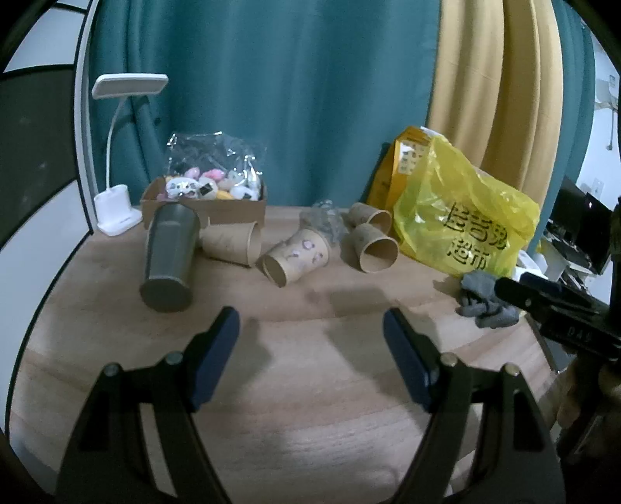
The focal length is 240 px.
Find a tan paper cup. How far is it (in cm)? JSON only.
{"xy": [305, 252], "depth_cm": 34.1}
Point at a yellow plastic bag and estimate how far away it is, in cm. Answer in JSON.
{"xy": [460, 221], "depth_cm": 42.5}
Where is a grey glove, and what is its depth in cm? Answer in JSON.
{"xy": [479, 301], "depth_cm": 34.1}
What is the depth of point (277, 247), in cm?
34.3
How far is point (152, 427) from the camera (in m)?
0.148
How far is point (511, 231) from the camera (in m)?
0.344
